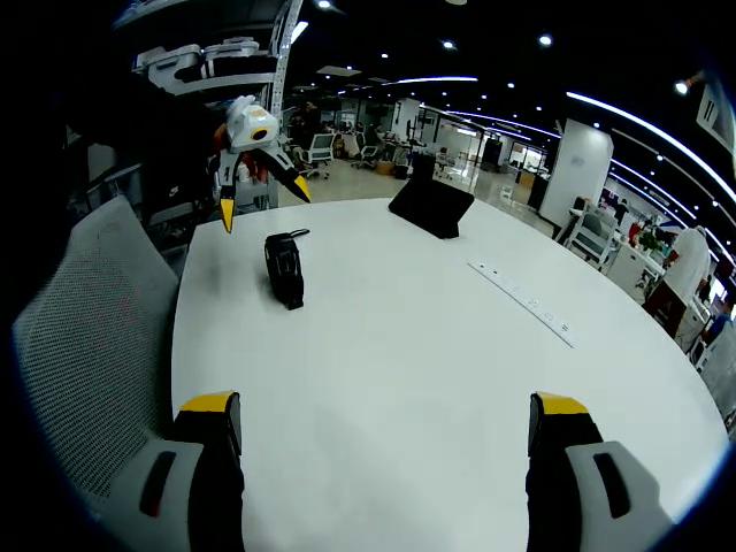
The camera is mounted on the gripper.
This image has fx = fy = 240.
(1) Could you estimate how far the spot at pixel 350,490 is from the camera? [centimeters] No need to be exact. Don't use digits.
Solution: Sixteen centimetres.
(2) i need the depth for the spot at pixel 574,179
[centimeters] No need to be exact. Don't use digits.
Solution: Three hundred twenty-five centimetres.
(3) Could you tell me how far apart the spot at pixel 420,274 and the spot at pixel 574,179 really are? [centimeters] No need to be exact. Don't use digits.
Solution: Five hundred five centimetres.
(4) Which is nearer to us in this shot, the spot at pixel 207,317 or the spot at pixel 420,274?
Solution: The spot at pixel 207,317.
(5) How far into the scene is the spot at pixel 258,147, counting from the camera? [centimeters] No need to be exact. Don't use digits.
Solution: Thirty-one centimetres.
